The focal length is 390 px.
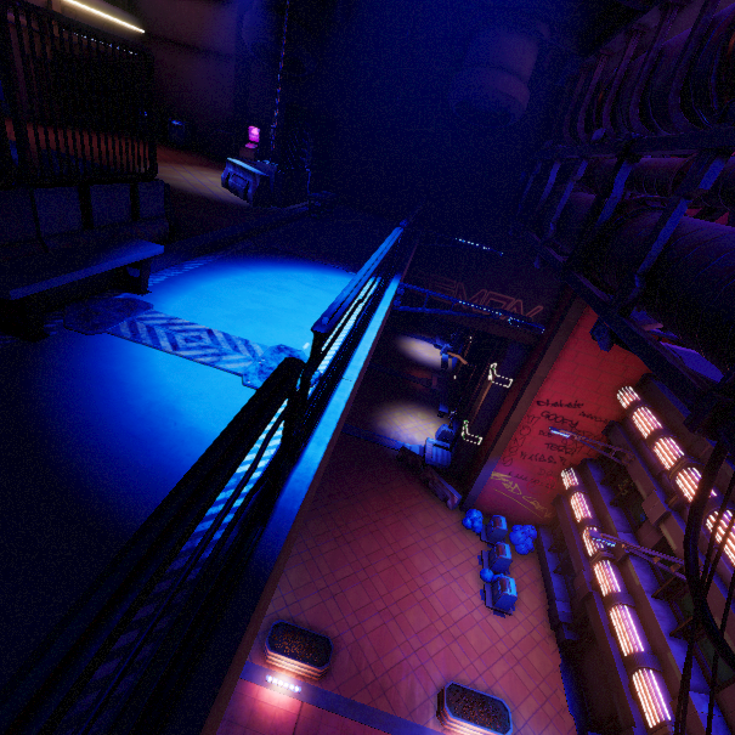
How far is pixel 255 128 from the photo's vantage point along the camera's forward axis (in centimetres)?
1601

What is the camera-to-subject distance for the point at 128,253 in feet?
16.0

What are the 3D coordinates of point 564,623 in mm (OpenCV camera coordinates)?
(8052, 10519, 15947)

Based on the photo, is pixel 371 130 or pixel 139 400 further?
pixel 371 130

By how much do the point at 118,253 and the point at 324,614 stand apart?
48.0 ft

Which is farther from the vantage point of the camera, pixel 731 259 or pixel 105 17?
pixel 105 17

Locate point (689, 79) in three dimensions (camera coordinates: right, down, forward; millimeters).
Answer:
(4756, -4259, 5905)

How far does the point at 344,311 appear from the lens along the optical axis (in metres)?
3.08

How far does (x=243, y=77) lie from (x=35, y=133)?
17.4 m

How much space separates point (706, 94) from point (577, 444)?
14970mm

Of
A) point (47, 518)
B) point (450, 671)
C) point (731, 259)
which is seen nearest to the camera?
point (47, 518)

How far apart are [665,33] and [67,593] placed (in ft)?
35.6

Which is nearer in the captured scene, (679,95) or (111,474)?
(111,474)

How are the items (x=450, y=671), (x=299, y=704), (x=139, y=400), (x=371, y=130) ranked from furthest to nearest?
(x=371, y=130) > (x=450, y=671) > (x=299, y=704) > (x=139, y=400)

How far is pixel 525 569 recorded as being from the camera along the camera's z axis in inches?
732

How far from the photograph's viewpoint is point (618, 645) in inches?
518

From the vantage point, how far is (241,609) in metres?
2.19

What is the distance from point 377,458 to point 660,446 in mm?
13514

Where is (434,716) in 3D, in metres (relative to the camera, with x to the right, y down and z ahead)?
(2.19, 11.54, 12.74)

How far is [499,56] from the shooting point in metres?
12.0

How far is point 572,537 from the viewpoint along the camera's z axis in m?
17.1

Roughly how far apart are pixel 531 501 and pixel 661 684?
9206 millimetres

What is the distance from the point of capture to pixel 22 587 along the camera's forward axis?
7.02 feet
